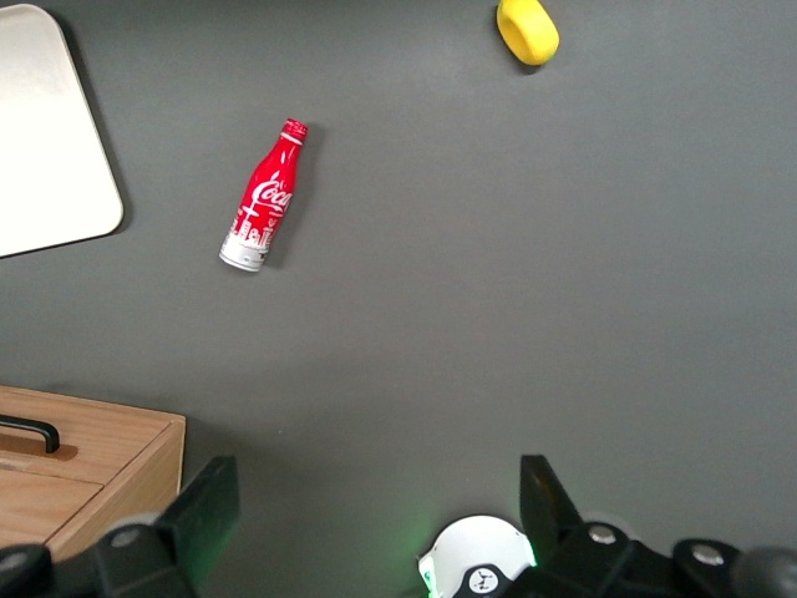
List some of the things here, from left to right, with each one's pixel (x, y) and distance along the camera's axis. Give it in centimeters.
1. white tray: [57, 186], 60.0 cm
2. wooden drawer box: [112, 462], 55.3 cm
3. red coca-cola bottle: [267, 197], 56.3 cm
4. yellow object: [526, 26], 52.5 cm

